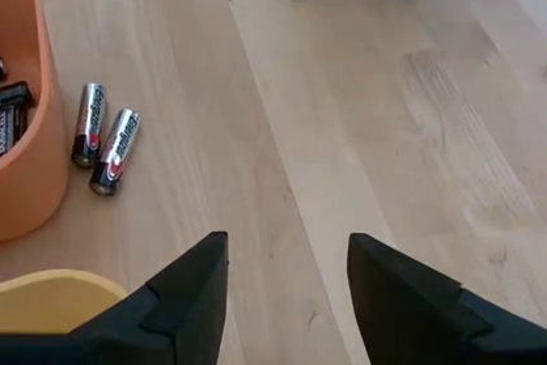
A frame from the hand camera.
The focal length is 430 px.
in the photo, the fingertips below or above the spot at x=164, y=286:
above
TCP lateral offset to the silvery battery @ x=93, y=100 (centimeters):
10.1 to the left
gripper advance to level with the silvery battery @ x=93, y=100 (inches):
5.6
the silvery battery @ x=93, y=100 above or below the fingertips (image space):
above
